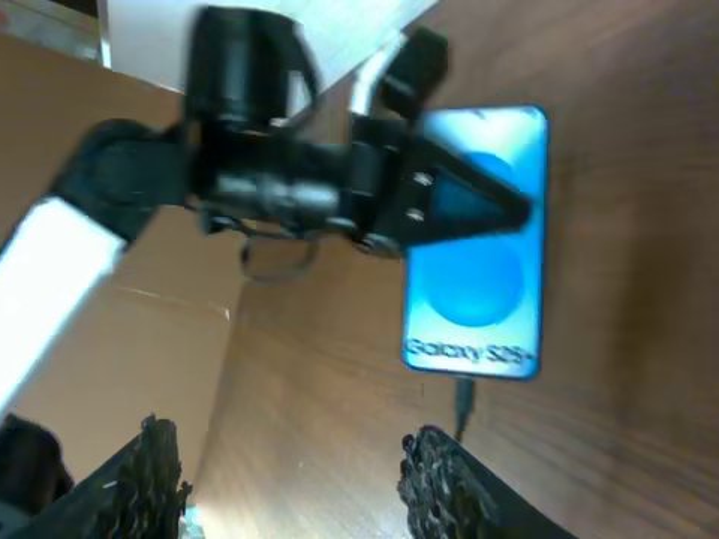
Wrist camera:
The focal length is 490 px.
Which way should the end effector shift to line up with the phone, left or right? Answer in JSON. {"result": "right"}
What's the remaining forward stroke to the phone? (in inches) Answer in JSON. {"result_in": 7.2}
